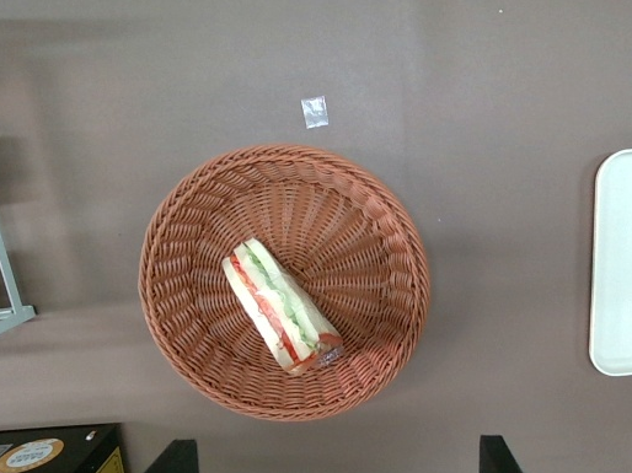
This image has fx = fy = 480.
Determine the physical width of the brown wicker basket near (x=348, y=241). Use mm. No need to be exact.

292

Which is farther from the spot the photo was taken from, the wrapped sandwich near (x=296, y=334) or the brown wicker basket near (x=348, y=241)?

brown wicker basket

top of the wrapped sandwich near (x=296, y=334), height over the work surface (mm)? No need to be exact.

126

